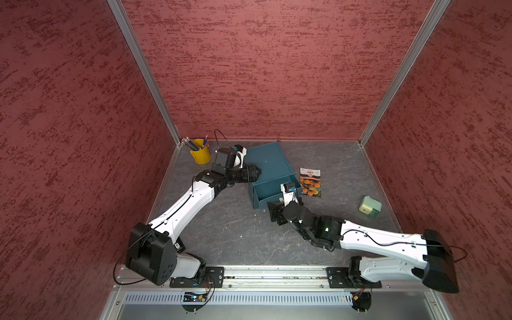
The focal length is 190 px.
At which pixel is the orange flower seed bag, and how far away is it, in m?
(310, 179), 1.057 m
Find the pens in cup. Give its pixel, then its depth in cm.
(185, 140), 98.5 cm
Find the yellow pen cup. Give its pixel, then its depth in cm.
(200, 156), 105.4 cm
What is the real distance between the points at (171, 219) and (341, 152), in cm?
102.2
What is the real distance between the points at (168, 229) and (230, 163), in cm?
27.7
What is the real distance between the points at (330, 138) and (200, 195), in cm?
98.9
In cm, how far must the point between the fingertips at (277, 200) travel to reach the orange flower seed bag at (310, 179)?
36.5
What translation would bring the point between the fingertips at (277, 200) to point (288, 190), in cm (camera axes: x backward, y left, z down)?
12.0, -2.6, -5.7
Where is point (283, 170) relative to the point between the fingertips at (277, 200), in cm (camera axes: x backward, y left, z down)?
-6.5, -3.2, -11.4
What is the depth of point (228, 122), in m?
1.164
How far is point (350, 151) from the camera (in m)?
1.187
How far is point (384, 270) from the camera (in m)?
0.561
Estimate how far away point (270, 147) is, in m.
0.898
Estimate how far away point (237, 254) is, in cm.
81.3
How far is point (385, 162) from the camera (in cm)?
106.4
